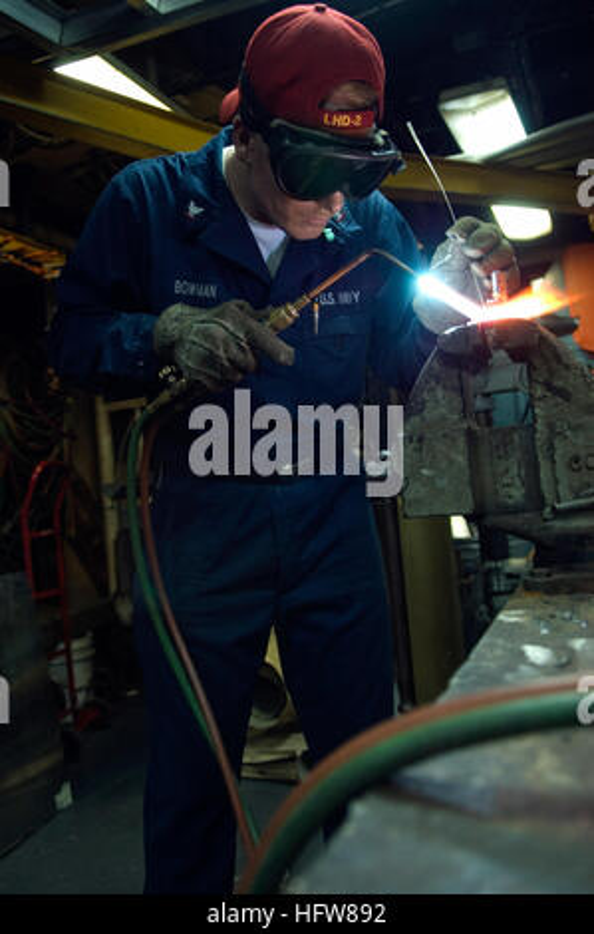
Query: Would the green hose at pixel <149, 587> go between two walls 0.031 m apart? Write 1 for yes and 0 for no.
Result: 1
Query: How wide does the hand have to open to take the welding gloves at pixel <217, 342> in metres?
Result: 0.12 m
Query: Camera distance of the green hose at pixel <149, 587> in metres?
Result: 1.46 m
